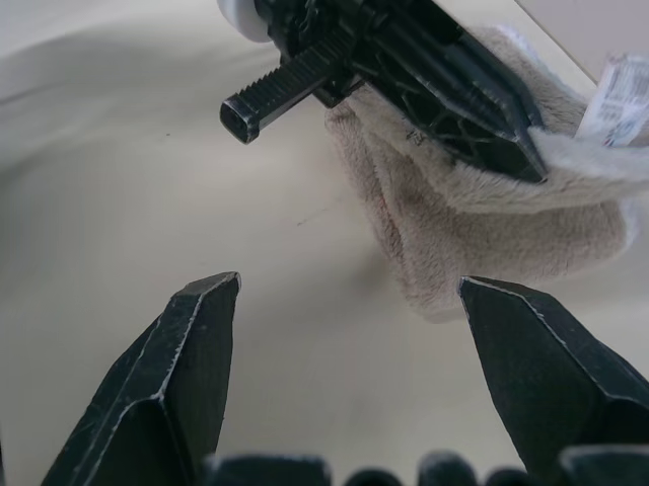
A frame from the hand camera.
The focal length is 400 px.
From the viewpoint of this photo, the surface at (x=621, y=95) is 13.0 centimeters away.
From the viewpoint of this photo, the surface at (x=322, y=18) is 14.0 centimeters away.
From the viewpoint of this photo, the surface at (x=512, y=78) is 12.7 centimeters away.
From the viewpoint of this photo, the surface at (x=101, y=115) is 25.4 centimeters away.
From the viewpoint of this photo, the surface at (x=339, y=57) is 14.0 centimeters away.
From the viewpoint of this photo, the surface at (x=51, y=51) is 28.2 centimeters away.
